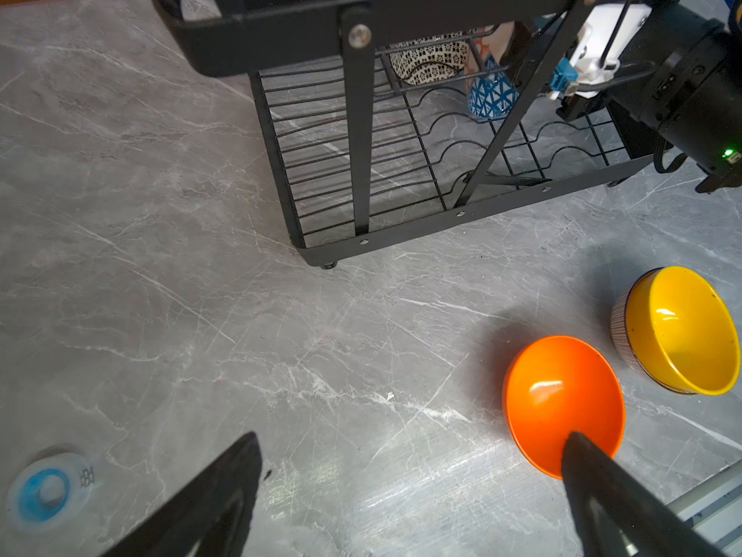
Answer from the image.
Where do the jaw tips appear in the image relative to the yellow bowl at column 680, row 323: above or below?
below

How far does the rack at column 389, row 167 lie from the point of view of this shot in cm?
roughly 36.0 centimetres

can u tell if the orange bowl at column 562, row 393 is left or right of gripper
right

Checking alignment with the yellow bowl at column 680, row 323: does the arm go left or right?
right

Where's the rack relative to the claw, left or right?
left

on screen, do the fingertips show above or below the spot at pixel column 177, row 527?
above

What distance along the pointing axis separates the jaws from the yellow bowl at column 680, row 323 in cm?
roughly 20.6 centimetres

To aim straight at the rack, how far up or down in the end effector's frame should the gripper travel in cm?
up by 2.7 centimetres

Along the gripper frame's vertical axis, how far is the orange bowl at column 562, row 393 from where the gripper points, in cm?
down by 15.2 centimetres

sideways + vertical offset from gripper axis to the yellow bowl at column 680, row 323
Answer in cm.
right by 27.8 centimetres, down by 10.4 centimetres

